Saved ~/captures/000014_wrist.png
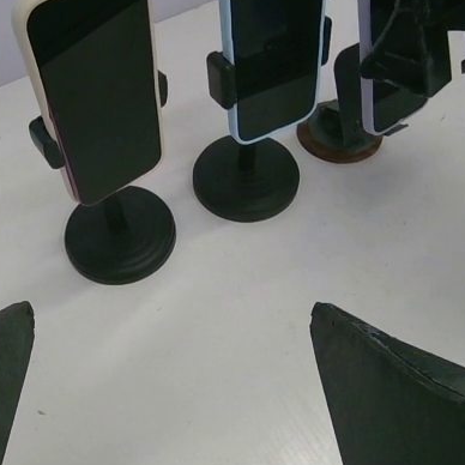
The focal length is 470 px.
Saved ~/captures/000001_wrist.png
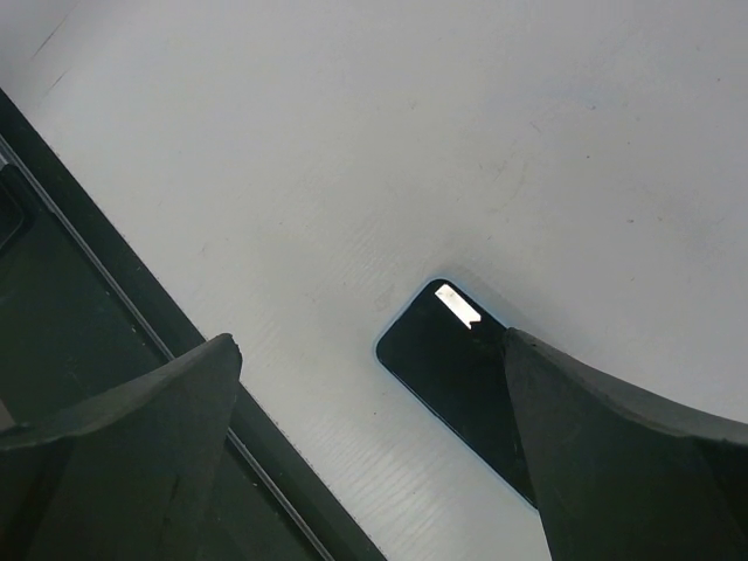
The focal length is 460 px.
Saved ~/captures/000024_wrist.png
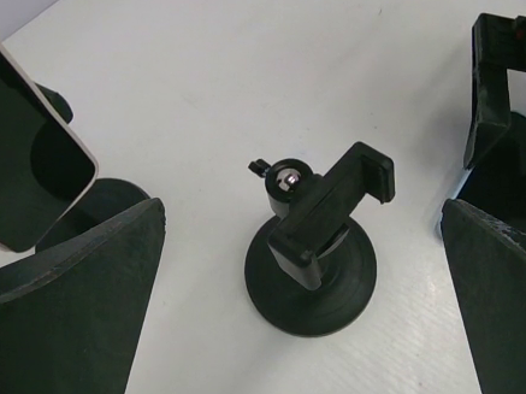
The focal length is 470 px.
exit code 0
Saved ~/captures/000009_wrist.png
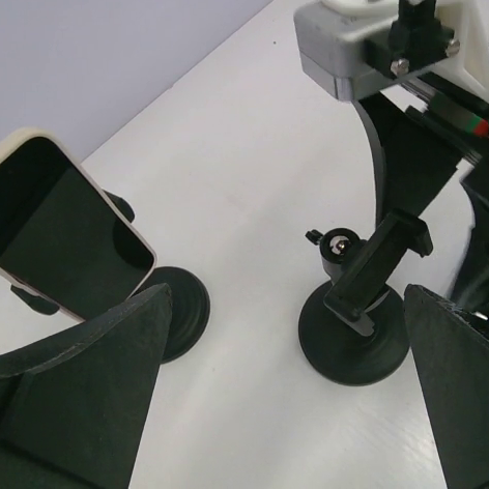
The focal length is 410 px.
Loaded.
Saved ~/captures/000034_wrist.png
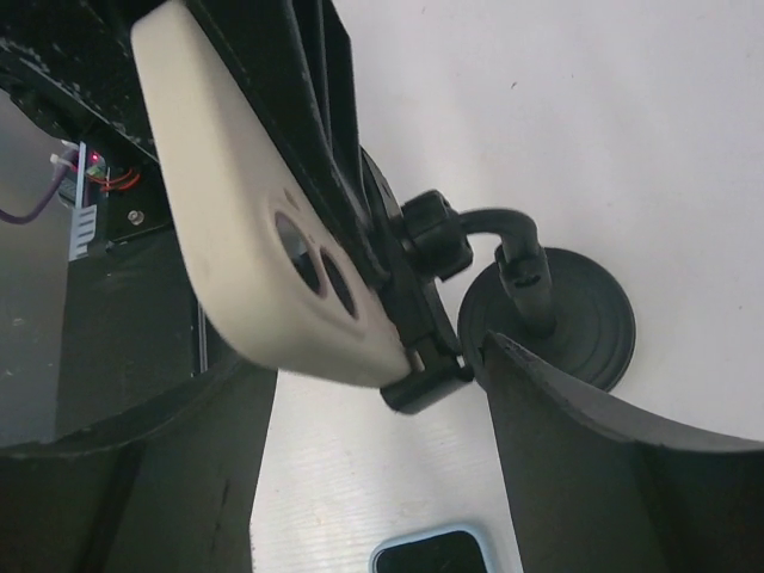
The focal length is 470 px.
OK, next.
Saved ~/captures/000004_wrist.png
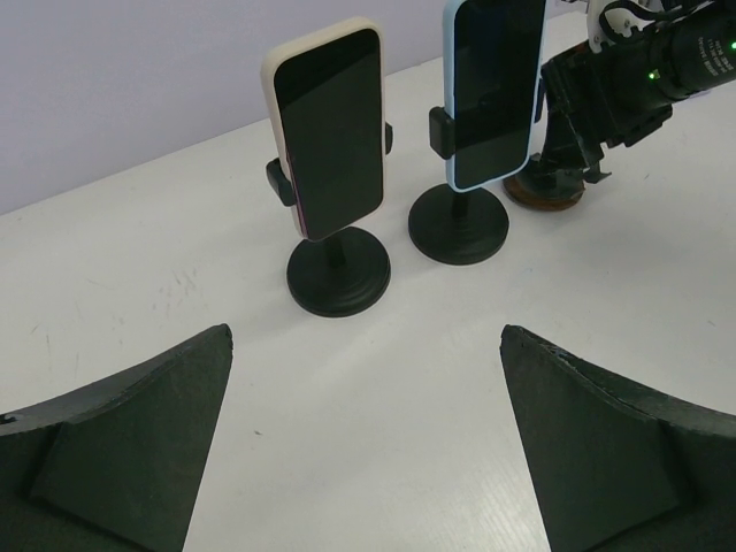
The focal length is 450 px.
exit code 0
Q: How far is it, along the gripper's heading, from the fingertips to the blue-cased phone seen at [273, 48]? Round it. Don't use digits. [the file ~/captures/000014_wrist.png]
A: Nine inches
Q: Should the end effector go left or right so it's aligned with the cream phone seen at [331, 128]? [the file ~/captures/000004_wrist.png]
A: Left
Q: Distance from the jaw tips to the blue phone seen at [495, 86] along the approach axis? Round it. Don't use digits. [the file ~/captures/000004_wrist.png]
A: Nine inches
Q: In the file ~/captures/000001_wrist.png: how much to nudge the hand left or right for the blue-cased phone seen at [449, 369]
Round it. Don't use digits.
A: Two inches to the right
